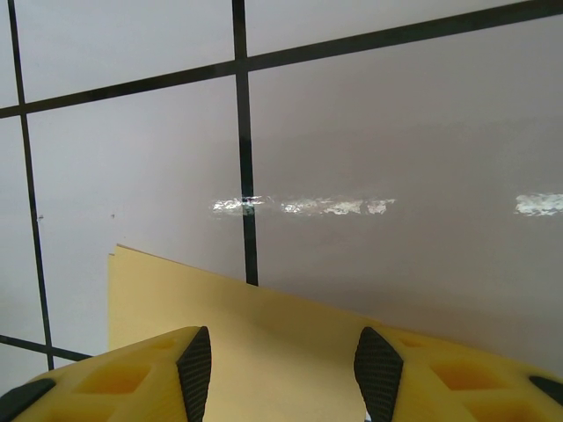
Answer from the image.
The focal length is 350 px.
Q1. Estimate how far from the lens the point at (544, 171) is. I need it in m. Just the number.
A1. 0.072

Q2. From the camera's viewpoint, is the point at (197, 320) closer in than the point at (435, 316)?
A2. no

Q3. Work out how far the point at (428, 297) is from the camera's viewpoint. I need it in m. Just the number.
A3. 0.084

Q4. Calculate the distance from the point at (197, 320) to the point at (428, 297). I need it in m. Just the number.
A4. 0.071

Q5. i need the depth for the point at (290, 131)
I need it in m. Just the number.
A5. 0.094

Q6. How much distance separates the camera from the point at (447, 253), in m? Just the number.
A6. 0.081

